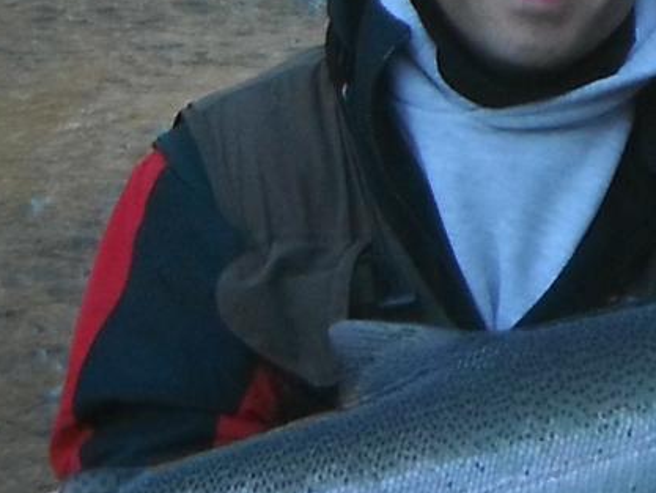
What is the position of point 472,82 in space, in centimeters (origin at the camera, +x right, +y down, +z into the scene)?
(19, -21, 303)

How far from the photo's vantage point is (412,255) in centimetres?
297

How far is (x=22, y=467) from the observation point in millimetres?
5066

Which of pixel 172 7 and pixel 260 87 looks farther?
pixel 172 7

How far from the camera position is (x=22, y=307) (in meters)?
6.13

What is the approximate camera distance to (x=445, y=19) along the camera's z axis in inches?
120

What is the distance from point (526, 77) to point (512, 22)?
0.08 meters

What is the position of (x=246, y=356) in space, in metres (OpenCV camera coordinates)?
(-0.10, 0.14, 2.95)

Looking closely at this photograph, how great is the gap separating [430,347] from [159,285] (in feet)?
1.44

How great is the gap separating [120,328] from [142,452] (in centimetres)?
17

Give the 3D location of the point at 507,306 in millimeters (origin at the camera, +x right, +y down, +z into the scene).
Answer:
(232, 77, 3006)

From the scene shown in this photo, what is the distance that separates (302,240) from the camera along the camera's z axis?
2.98 metres

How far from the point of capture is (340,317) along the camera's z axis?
114 inches

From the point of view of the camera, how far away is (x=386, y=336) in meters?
2.70

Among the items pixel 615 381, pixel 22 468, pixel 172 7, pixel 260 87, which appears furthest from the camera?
pixel 172 7

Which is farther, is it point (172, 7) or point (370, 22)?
point (172, 7)

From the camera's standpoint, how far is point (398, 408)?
8.67 feet

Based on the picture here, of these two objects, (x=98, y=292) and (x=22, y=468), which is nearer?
(x=98, y=292)

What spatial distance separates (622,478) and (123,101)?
5962 millimetres

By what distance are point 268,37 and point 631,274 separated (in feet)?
21.0

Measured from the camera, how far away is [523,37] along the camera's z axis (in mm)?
2986

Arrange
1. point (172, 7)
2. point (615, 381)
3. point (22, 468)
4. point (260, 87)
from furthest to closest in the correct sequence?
point (172, 7) → point (22, 468) → point (260, 87) → point (615, 381)

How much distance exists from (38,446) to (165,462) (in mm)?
2378
